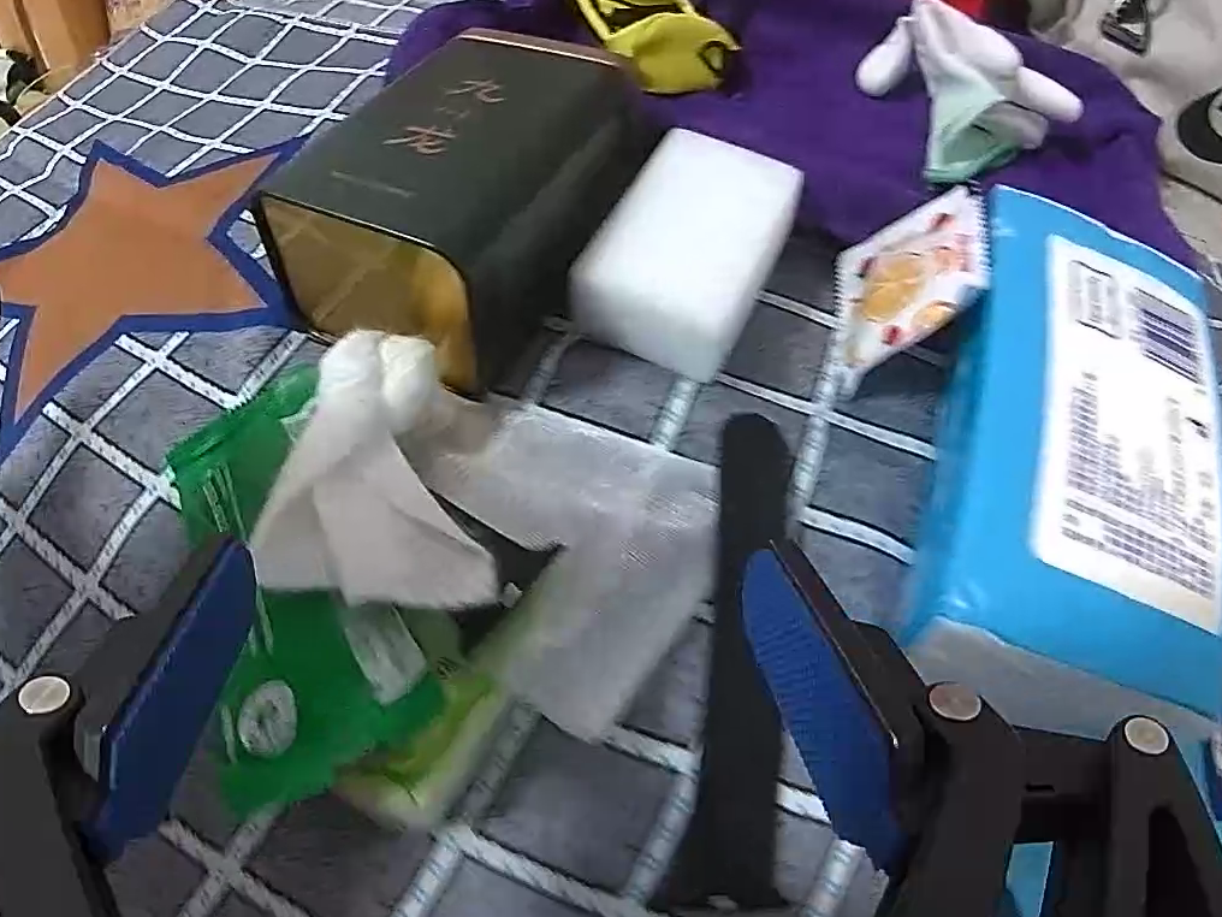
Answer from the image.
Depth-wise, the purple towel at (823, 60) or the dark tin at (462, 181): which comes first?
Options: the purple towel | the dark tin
the dark tin
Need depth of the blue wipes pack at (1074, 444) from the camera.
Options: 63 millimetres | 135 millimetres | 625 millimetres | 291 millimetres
135 millimetres
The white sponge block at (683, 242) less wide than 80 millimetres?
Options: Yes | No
Yes
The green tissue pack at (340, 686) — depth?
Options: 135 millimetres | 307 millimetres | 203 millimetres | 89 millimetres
135 millimetres
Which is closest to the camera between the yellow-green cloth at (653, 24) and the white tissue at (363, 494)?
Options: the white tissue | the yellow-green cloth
the white tissue
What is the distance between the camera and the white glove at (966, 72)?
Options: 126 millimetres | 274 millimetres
274 millimetres
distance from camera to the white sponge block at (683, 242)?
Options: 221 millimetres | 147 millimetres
221 millimetres
